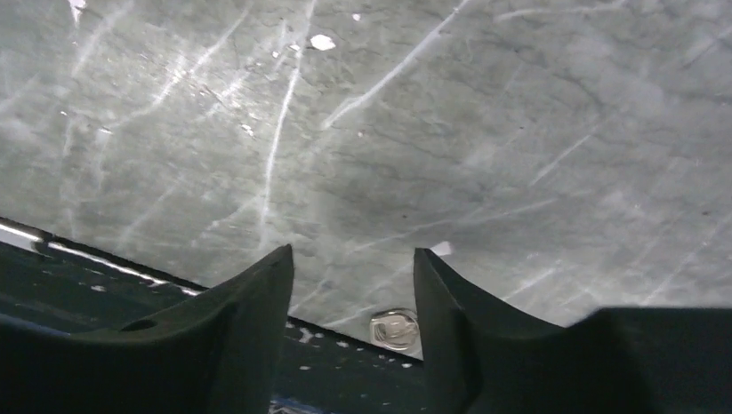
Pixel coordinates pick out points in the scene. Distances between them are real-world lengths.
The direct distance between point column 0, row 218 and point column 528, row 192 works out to 244 mm.
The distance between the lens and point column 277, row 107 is 154 mm.
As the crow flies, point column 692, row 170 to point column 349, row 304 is 170 mm.
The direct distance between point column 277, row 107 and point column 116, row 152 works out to 73 mm.
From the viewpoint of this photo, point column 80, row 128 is 159 mm away.
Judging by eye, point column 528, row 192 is 171 mm from the camera.
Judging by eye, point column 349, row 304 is 203 mm from the camera.
